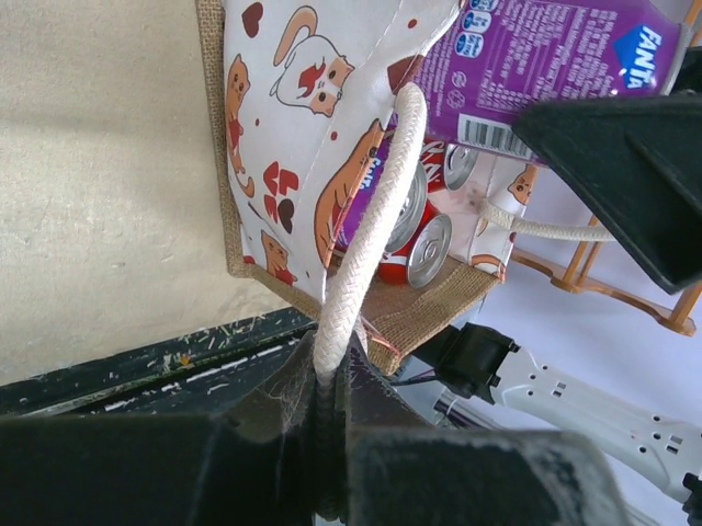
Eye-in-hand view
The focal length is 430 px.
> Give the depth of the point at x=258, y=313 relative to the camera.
362 mm
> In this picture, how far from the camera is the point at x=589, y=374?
743 mm
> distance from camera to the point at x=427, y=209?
275 mm
